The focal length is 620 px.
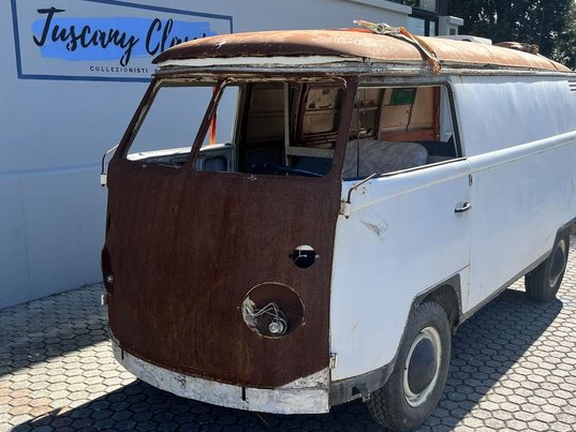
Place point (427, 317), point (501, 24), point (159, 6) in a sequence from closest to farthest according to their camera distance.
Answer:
point (427, 317), point (159, 6), point (501, 24)

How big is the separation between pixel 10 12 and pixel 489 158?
4.43 m

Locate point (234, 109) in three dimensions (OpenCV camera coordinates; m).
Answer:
(-0.40, -0.81, 4.79)

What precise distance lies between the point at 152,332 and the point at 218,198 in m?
0.84

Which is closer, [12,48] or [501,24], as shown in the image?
[12,48]

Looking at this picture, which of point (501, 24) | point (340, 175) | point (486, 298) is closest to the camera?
point (340, 175)

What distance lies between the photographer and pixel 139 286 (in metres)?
3.48

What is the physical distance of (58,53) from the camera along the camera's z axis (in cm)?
616

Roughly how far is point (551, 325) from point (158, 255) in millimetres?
3731

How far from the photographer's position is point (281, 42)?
315cm

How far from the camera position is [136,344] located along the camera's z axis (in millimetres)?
3569

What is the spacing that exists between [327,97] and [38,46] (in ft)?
9.39

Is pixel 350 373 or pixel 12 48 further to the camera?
pixel 12 48

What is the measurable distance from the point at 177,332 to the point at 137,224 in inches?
25.0

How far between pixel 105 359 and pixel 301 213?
2.60m

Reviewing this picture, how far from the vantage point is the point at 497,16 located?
19125mm

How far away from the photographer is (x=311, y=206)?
119 inches

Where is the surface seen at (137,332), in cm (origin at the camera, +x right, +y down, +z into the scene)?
(-82, 64, 354)

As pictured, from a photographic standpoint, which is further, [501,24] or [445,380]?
[501,24]

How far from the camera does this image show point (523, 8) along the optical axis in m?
18.7

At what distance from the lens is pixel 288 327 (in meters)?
3.08

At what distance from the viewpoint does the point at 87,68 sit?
6404 mm

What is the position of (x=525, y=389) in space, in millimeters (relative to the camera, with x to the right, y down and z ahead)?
(1637, 1202, 4216)
